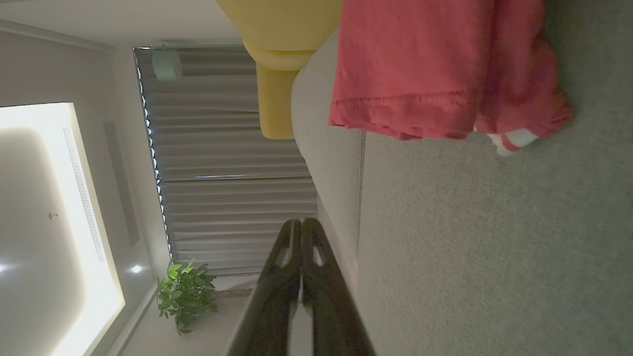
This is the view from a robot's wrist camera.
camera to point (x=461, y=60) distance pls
0.134m
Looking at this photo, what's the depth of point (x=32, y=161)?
2.240m
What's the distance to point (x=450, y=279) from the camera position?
0.198m
